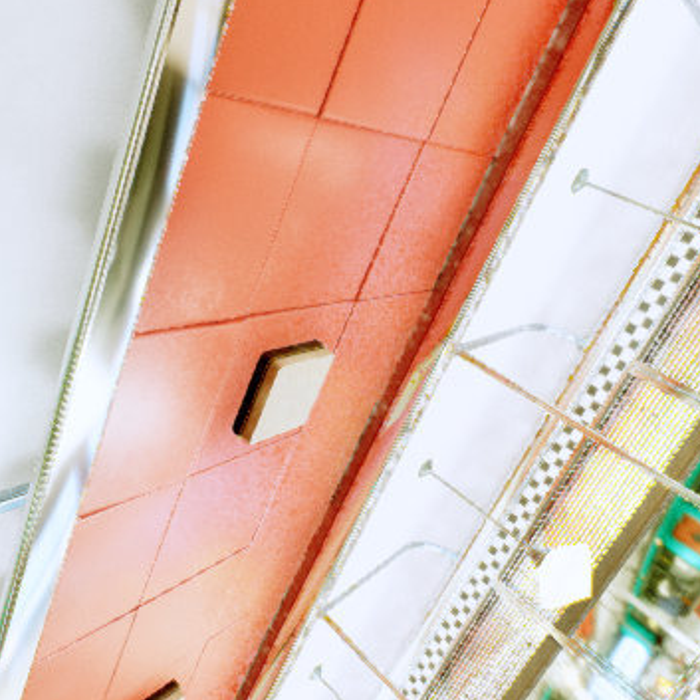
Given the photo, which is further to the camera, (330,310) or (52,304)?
(330,310)

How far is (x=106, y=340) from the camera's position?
128 cm

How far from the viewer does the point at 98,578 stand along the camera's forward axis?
7.18 feet

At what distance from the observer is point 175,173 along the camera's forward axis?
118 cm

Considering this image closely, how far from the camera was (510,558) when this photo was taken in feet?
17.2

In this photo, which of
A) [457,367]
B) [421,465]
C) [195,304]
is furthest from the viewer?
[421,465]

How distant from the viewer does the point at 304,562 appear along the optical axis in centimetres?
382

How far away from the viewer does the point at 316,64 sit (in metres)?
1.63

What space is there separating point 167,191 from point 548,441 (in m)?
4.14

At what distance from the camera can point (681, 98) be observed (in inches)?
156

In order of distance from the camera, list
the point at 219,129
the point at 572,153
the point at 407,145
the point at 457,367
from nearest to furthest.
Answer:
the point at 219,129 → the point at 407,145 → the point at 572,153 → the point at 457,367

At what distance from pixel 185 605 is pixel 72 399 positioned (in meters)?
1.90

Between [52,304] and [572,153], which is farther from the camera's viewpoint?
[572,153]

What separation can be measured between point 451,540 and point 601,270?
2376 millimetres

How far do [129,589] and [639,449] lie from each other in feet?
11.5

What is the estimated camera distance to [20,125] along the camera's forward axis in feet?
3.17

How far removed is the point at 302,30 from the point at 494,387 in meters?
3.51

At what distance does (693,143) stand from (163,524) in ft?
12.3

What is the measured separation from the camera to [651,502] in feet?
15.2

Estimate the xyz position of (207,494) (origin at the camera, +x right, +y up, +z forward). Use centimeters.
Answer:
(-57, -55, 248)

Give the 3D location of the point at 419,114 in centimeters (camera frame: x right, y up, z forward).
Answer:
(23, 82, 216)

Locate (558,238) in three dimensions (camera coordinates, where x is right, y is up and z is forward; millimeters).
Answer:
(1190, 675, 3917)

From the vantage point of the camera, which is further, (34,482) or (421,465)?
(421,465)
